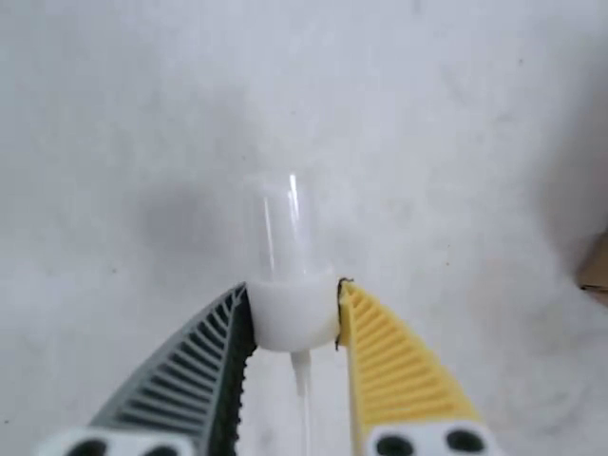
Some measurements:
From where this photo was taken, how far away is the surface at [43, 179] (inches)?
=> The z-distance from the camera to the surface at [43, 179] is 5 inches.
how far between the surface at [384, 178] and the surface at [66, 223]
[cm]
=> The distance separating the surface at [384, 178] and the surface at [66, 223] is roughly 10 centimetres.
